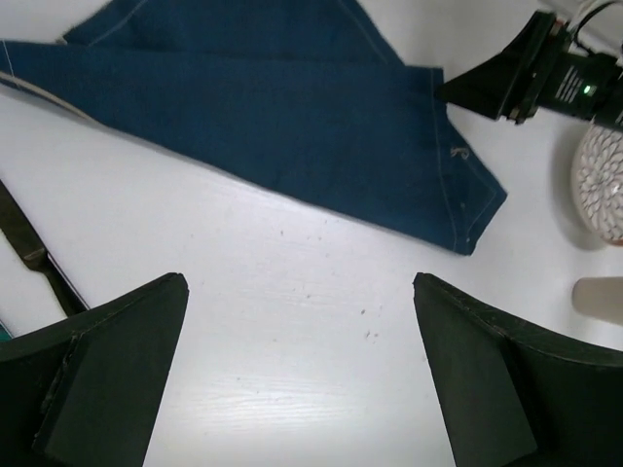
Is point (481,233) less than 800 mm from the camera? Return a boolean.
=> true
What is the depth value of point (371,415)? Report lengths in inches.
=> 17.2 in
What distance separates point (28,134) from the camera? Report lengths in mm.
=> 307 mm
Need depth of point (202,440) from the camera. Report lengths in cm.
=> 36.0 cm
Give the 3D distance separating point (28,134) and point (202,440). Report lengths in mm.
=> 309 mm
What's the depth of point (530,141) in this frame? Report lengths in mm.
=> 549 mm
